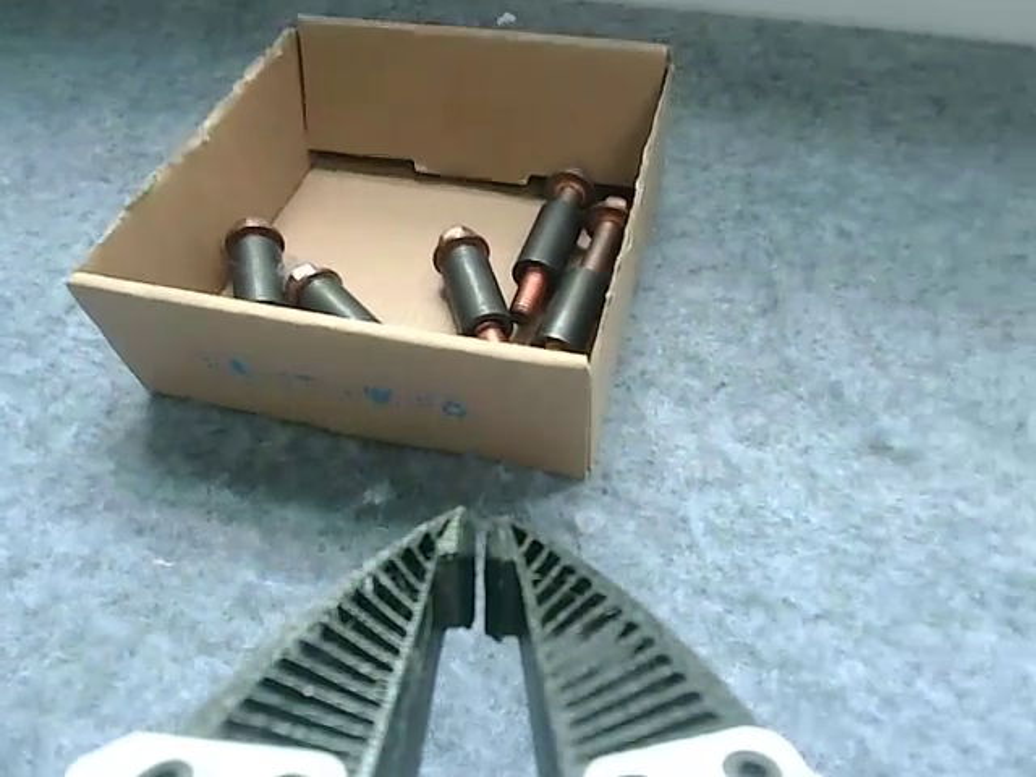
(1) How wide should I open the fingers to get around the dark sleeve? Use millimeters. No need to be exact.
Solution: Roughly 18 millimetres.
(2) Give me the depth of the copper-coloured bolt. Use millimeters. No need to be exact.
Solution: Roughly 256 millimetres.
